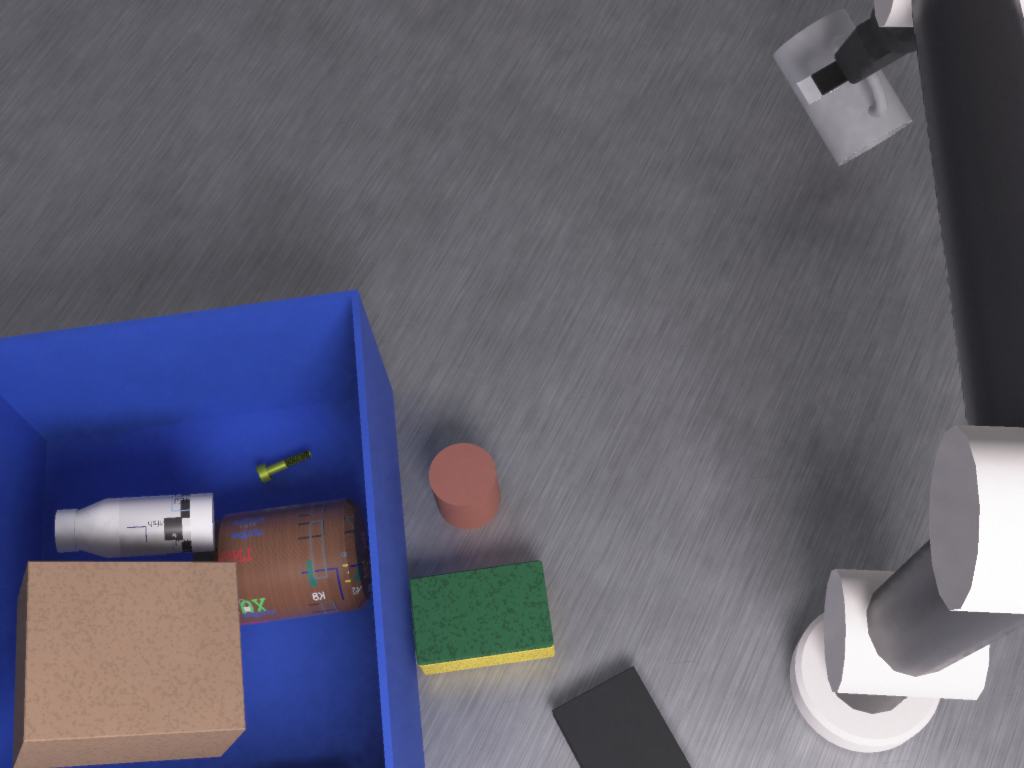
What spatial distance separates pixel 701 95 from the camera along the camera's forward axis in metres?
1.16

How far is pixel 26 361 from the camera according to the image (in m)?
0.92

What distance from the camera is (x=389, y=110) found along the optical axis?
1173mm

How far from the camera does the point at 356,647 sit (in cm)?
94.6

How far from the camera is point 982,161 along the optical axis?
0.62m

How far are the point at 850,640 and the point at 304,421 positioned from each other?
1.606 ft

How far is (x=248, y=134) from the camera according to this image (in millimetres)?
1171

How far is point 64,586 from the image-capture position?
785 millimetres

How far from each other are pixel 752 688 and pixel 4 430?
0.61 m

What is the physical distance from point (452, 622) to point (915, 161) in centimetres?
59.1

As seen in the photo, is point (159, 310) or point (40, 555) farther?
point (159, 310)

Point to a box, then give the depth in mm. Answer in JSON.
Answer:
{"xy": [126, 662], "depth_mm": 779}

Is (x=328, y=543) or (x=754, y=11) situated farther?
(x=754, y=11)

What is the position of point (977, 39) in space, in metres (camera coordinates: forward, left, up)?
(0.677, -0.256, 0.190)

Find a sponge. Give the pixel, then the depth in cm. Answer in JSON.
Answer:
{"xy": [481, 617], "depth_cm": 91.4}

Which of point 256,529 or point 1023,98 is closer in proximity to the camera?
point 1023,98

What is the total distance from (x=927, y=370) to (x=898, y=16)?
352mm

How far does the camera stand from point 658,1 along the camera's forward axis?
121.2 centimetres

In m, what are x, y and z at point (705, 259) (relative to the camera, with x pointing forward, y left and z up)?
(1.080, -0.170, 0.109)
